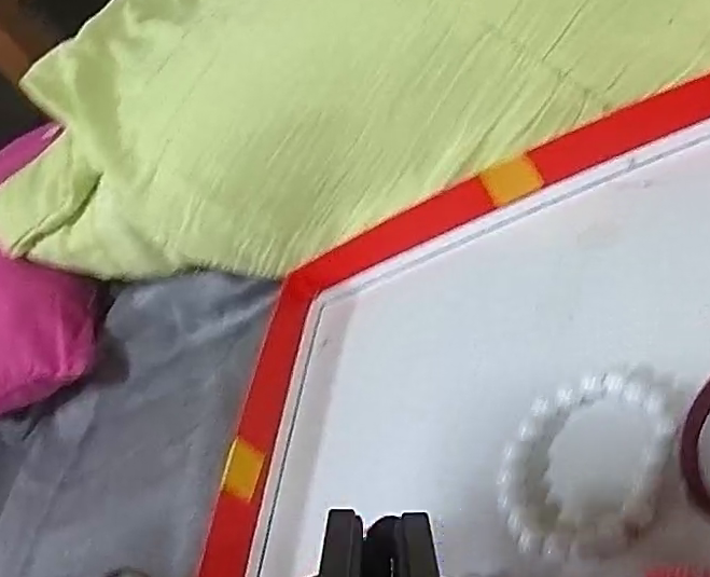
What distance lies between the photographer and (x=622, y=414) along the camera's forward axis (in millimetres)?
206

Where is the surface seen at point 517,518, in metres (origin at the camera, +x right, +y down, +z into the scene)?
(0.054, 0.075, 0.204)

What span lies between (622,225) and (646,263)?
3.0 cm

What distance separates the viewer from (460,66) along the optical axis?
310mm

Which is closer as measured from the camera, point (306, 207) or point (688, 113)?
point (688, 113)

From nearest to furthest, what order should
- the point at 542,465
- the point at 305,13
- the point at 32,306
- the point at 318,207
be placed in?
the point at 542,465
the point at 305,13
the point at 318,207
the point at 32,306

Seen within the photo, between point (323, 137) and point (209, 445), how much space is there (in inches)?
7.22

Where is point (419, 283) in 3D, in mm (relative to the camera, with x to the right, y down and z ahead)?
(33, -3, 338)

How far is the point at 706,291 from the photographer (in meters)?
0.216

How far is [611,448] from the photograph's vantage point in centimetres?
20.0

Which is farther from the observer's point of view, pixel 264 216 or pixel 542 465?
pixel 264 216

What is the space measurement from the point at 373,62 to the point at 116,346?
0.370 meters

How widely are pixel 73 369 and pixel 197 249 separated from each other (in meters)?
0.188

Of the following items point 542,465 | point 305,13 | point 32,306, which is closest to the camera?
point 542,465

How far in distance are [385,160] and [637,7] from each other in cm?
15.3

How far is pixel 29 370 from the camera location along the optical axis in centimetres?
51.3

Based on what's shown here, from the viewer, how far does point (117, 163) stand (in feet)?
1.326

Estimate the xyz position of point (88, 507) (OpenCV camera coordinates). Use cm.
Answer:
(-19.1, 15.2, 42.6)

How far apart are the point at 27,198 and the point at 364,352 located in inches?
12.84

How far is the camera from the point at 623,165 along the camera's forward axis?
0.952 ft

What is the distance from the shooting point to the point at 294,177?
14.39 inches

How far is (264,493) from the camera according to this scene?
0.297m
